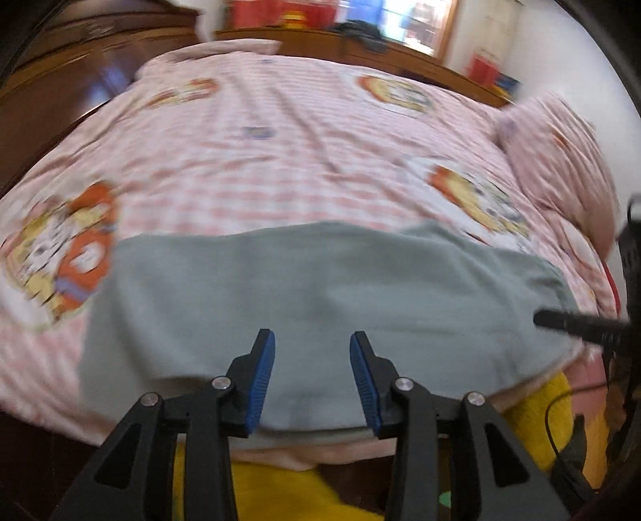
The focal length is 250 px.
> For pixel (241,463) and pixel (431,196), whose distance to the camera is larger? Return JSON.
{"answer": "pixel (431,196)"}
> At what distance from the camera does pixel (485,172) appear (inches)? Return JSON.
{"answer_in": 18.4}
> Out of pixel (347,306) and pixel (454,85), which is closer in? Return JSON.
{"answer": "pixel (347,306)"}
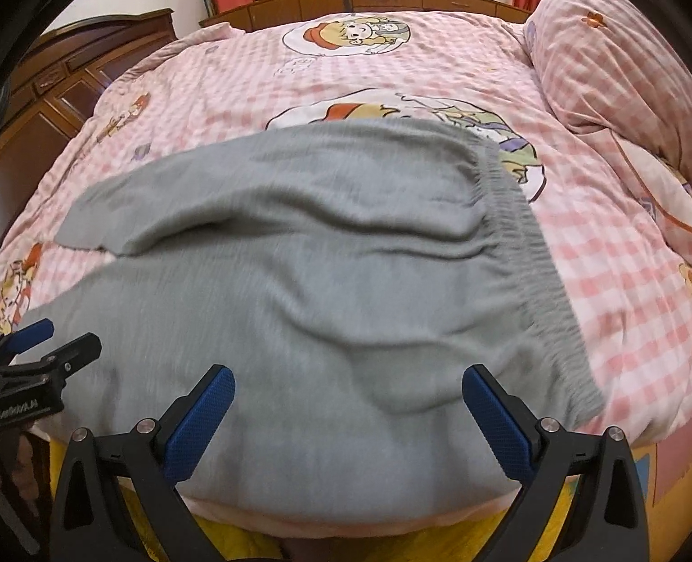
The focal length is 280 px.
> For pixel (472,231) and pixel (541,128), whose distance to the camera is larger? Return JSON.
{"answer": "pixel (541,128)"}
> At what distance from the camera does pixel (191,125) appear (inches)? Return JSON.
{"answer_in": 14.5}
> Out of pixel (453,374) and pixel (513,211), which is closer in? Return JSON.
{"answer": "pixel (453,374)"}
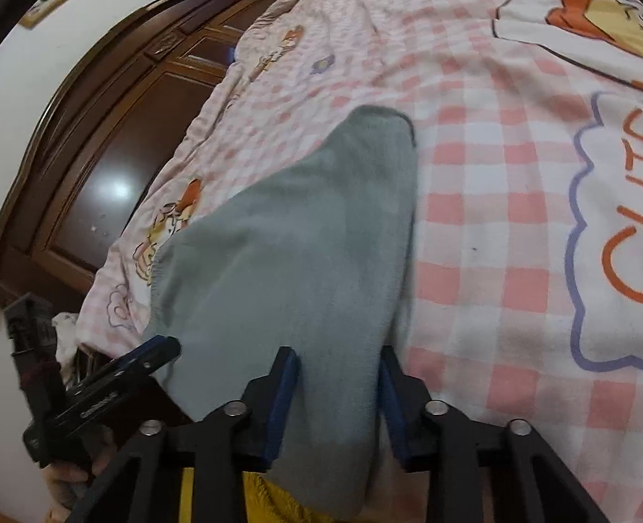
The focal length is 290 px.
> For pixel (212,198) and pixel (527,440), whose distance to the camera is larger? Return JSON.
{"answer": "pixel (212,198)"}
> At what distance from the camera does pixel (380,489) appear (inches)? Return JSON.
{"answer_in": 3.3}
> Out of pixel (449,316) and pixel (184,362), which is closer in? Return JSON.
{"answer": "pixel (449,316)"}
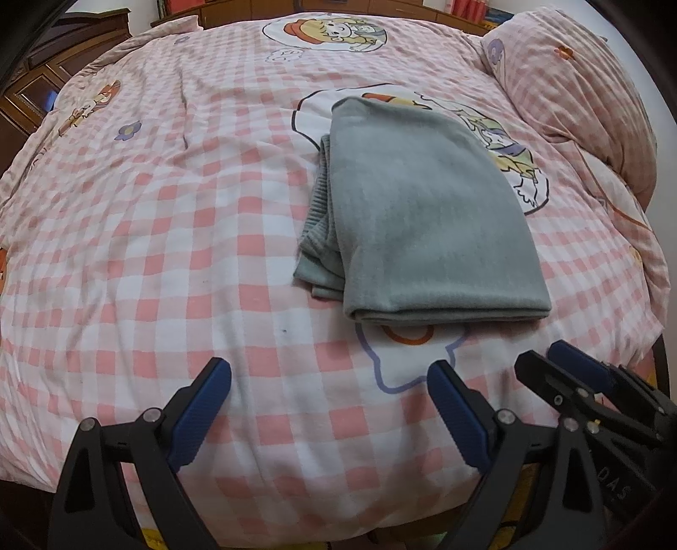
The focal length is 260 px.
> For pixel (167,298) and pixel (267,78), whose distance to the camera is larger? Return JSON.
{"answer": "pixel (267,78)"}
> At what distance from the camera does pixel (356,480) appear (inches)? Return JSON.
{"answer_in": 4.0}
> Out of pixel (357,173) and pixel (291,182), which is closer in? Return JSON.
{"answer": "pixel (357,173)"}
